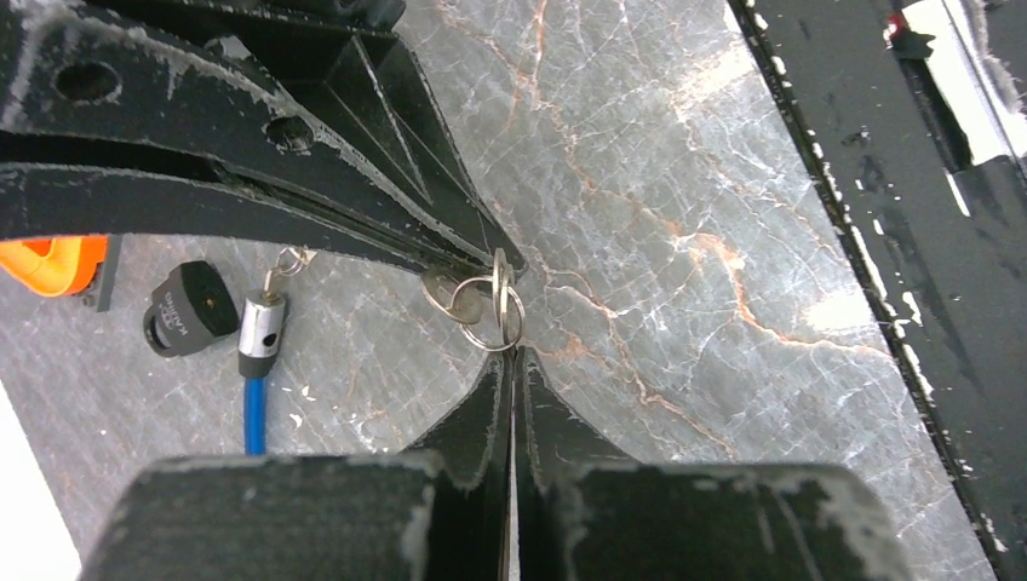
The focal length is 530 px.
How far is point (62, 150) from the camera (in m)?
0.086
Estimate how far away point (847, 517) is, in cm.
3.1
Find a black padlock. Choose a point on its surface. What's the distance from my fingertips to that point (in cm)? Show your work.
Where the fingertips would meet: at (514, 357), depth ≈ 14.9 cm
Black padlock: at (190, 317), depth ≈ 35.3 cm
Ahead = object depth - fingertip depth = 35.3 - 14.9 = 20.4 cm
Right of the fingertips ≈ -22.3 cm
Down from the fingertips ≈ -0.1 cm
Distance = √(ahead² + right² + down²) = √(20.4² + (-22.3)² + (-0.1)²) = 30.2 cm
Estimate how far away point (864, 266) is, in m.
0.229
